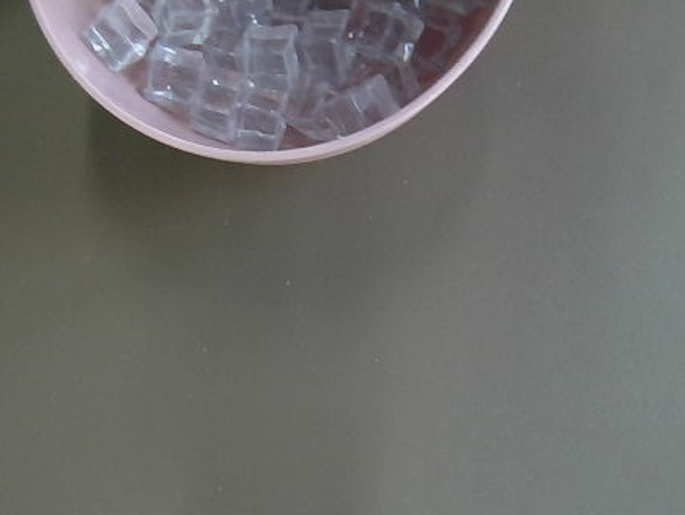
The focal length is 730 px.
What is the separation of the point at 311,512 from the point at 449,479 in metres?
0.069

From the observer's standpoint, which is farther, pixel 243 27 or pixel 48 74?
pixel 48 74

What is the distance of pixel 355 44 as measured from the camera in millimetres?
310

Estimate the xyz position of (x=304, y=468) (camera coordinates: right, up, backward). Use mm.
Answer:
(-18, -103, -351)

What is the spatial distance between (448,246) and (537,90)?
86 millimetres

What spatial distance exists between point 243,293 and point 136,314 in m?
0.057

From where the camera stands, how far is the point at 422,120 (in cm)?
36.5

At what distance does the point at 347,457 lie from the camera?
0.350 m

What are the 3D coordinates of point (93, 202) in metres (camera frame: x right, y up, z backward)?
(-0.129, 0.029, -0.372)

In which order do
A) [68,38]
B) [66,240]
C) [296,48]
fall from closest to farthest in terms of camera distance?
[68,38], [296,48], [66,240]

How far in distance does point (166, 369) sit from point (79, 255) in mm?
75

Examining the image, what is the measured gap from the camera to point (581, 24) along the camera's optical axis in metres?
0.364

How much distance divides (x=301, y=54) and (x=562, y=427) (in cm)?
20.8

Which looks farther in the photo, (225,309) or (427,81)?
(225,309)

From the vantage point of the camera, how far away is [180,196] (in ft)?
1.212

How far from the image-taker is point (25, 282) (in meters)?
0.371

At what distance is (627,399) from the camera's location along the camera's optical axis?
344 mm

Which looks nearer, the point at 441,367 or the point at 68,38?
the point at 68,38

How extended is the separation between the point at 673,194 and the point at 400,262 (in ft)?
0.426

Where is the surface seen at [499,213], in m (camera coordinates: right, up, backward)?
(0.075, 0.021, -0.357)

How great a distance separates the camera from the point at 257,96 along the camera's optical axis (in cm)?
31.9

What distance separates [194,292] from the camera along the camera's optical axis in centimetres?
36.4

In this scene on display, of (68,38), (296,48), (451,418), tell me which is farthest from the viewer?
(451,418)
